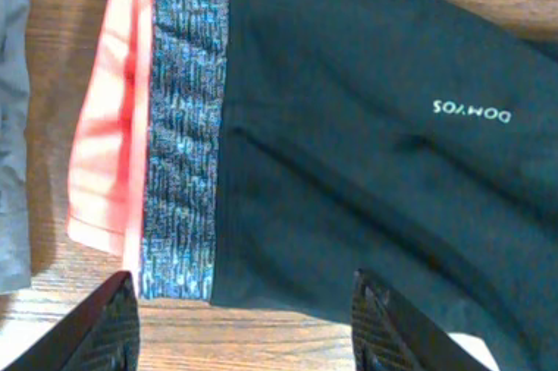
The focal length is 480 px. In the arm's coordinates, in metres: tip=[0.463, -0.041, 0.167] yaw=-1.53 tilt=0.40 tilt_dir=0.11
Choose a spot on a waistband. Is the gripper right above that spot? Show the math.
Waistband: at (188, 96)
Where the gripper would land: (255, 173)
Gap right in the image ≈ -0.034 m
Gap up in the image ≈ 0.041 m
Image right, in the arm's axes = (cos(yaw), sin(yaw)) = (cos(-1.53), sin(-1.53)) = (0.041, -0.999)
Image up, in the arm's axes = (-sin(yaw), cos(yaw)) = (0.999, 0.041)
Move = gap right * image right + gap up * image up = -0.034 * (0.041, -0.999) + 0.041 * (0.999, 0.041) = (0.040, 0.036) m
New position = tip + move = (0.463, -0.041) + (0.040, 0.036) = (0.503, -0.005) m
Distance to move = sqrt(0.040^2 + 0.036^2) = 0.054 m
Lined up (within 0.02 m)? 0.054 >= 0.02, so no
